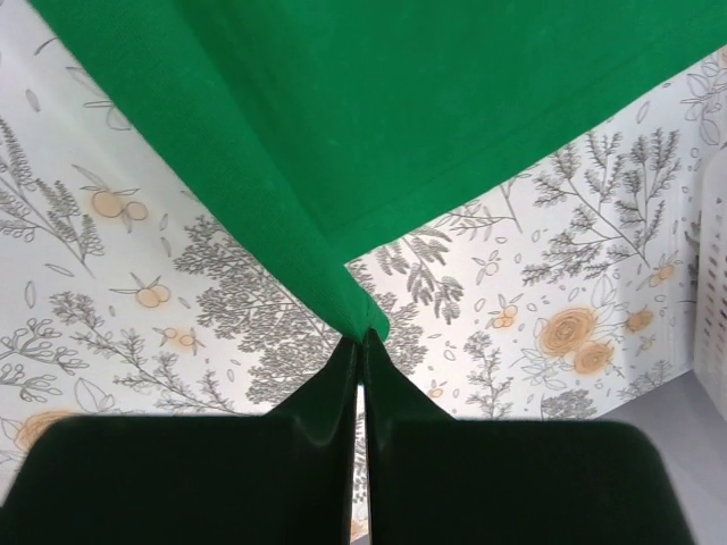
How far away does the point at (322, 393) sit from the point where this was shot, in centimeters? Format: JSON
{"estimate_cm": 8.8}
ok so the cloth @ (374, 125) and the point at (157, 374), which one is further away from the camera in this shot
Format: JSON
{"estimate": "point at (157, 374)"}
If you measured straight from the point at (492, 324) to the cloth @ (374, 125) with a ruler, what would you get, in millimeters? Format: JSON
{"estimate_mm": 143}
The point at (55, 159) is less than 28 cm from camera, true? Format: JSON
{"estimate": true}
